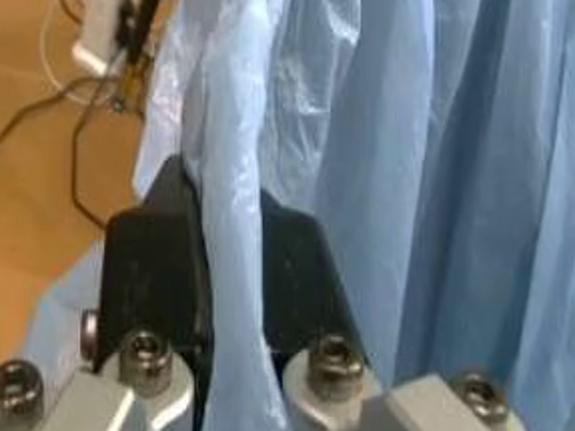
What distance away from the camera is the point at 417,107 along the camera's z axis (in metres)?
0.15

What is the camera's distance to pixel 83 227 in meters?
1.07

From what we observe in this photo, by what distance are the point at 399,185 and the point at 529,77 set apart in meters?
0.04

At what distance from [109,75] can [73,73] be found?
0.08 meters

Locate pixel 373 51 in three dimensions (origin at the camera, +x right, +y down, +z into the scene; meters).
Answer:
(0.018, -0.026, 0.143)

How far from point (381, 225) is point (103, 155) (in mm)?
1094

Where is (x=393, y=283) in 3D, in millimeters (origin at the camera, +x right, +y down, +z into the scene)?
(24, 12, 160)

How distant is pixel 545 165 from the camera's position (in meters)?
0.17

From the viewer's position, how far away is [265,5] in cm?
12.1

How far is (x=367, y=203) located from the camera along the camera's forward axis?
0.503 feet

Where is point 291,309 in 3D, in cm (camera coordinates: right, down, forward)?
(0.0, 1.1, 9.9)

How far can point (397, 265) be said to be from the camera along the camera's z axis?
0.16 m

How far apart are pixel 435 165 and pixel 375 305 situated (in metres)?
0.03

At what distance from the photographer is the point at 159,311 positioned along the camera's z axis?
9.7 centimetres

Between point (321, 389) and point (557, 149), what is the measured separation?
10.0cm

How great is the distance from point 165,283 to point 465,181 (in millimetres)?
99

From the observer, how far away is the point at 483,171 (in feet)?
0.56

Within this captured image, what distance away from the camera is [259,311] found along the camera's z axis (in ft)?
0.32
